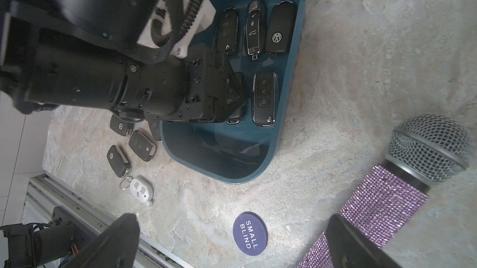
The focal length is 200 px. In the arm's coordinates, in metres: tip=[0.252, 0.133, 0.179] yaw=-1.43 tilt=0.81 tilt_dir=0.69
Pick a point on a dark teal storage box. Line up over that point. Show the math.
Dark teal storage box: pixel (230, 152)
Where the gripper would land: (299, 178)
Offset right in the image: about -0.094 m
Offset up in the image: about 0.028 m
Image right, in the arm's axes = (cos(yaw), sin(yaw)) = (cos(-1.43), sin(-1.43)) = (0.140, -0.990)
Image up, in the arm's axes = (-sin(yaw), cos(yaw)) = (0.990, 0.140)
Move = offset right * image right + offset up * image up = -0.094 * (0.140, -0.990) + 0.028 * (0.990, 0.140) = (0.015, 0.097) m
Goal = tip + move = (0.252, 0.133) + (0.015, 0.097) = (0.267, 0.230) m
Length of the move = sqrt(0.015^2 + 0.097^2) = 0.098 m
Lined up already (within 0.02 m)? 0.098 >= 0.02, so no
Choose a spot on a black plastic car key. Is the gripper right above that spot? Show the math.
Black plastic car key: pixel (255, 38)
Where the gripper would land: (299, 178)
Offset right in the image: about -0.042 m
Offset up in the image: about 0.172 m
Image right, in the arm's axes = (cos(yaw), sin(yaw)) = (cos(-1.43), sin(-1.43)) = (0.140, -0.990)
Image up, in the arm's axes = (-sin(yaw), cos(yaw)) = (0.990, 0.140)
Move = offset right * image right + offset up * image up = -0.042 * (0.140, -0.990) + 0.172 * (0.990, 0.140) = (0.164, 0.066) m
Goal = tip + move = (0.252, 0.133) + (0.164, 0.066) = (0.416, 0.199) m
Length of the move = sqrt(0.164^2 + 0.066^2) = 0.177 m
Lined up (within 0.02 m)? 0.177 >= 0.02, so no
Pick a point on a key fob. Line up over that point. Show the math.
Key fob: pixel (284, 12)
Where the gripper would land: (299, 178)
Offset right in the image: about -0.001 m
Offset up in the image: about 0.196 m
Image right, in the arm's axes = (cos(yaw), sin(yaw)) = (cos(-1.43), sin(-1.43)) = (0.140, -0.990)
Image up, in the arm's axes = (-sin(yaw), cos(yaw)) = (0.990, 0.140)
Move = offset right * image right + offset up * image up = -0.001 * (0.140, -0.990) + 0.196 * (0.990, 0.140) = (0.194, 0.028) m
Goal = tip + move = (0.252, 0.133) + (0.194, 0.028) = (0.446, 0.161) m
Length of the move = sqrt(0.194^2 + 0.028^2) = 0.196 m
Lined up already (within 0.02 m)? 0.196 >= 0.02, so no
